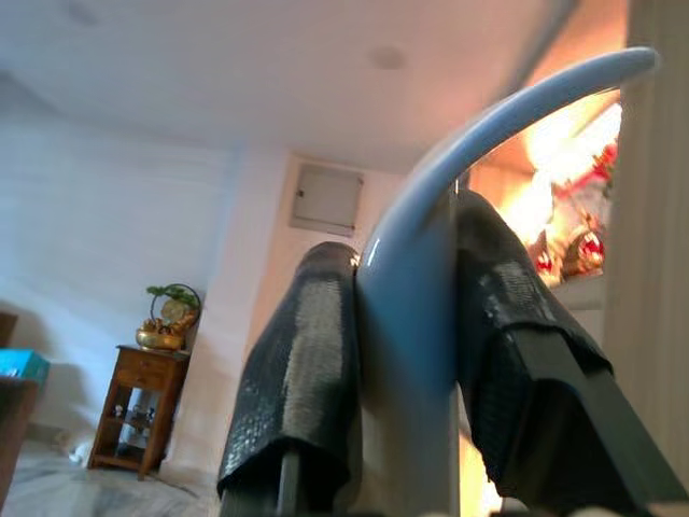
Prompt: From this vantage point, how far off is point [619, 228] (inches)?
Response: 36.9 in.

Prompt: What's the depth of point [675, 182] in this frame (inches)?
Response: 35.8 in.

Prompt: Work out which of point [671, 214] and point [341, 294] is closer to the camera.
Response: Point [341, 294].

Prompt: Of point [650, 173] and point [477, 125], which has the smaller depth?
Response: Point [477, 125].

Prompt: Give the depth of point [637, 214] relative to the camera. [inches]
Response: 36.3 in.

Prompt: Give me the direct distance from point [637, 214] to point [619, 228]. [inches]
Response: 1.7 in.

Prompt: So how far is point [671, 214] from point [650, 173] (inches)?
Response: 3.8 in.

